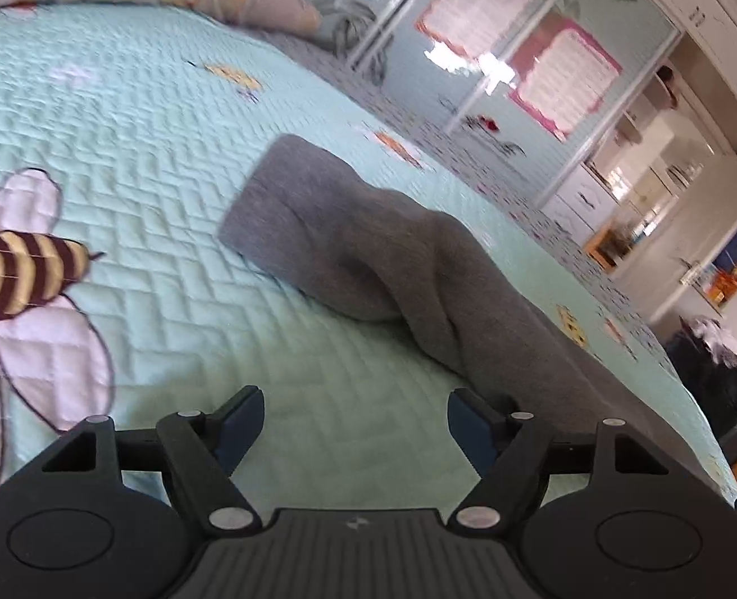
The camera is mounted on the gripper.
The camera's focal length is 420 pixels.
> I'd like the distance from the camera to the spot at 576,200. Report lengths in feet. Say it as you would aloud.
seven feet
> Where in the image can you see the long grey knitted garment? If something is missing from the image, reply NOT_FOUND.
407,268
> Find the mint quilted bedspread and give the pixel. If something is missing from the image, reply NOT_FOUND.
126,145
